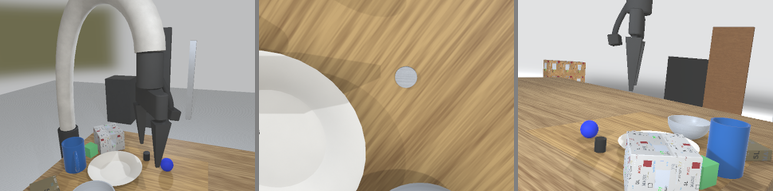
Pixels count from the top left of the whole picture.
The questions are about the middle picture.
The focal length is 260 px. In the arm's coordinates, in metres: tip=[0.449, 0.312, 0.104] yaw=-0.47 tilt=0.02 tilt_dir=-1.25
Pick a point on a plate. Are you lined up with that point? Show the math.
Plate: pixel (292, 129)
Where the gripper would land: (391, 61)
Error right in the picture ≈ -0.086 m
Error up in the picture ≈ -0.058 m
Picture right, in the arm's axes = (cos(yaw), sin(yaw)) = (cos(-0.47), sin(-0.47)) = (0.892, -0.453)
Picture up, in the arm's axes = (-sin(yaw), cos(yaw)) = (0.453, 0.892)
Move = error right · picture right + error up · picture up = -0.086 · (0.892, -0.453) + (-0.058) · (0.453, 0.892) = (-0.103, -0.013) m
Target = tip + move = (0.449, 0.312) + (-0.103, -0.013) = (0.346, 0.299) m
Distance to move = √((-0.103)² + (-0.013)²) = 0.104 m
Lined up (within 0.02 m)? 0.104 ≥ 0.02, so no
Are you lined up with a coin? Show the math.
Coin: pixel (405, 77)
Where the gripper would land: (391, 61)
Error right in the picture ≈ 0.011 m
Error up in the picture ≈ -0.013 m
Picture right, in the arm's axes = (cos(yaw), sin(yaw)) = (cos(-0.47), sin(-0.47)) = (0.892, -0.453)
Picture up, in the arm's axes = (-sin(yaw), cos(yaw)) = (0.453, 0.892)
Move = error right · picture right + error up · picture up = 0.011 · (0.892, -0.453) + (-0.013) · (0.453, 0.892) = (0.004, -0.017) m
Target = tip + move = (0.449, 0.312) + (0.004, -0.017) = (0.453, 0.295) m
Distance to move = √(0.004² + (-0.017)²) = 0.017 m
Lined up (within 0.02 m)? 0.017 < 0.02, so yes
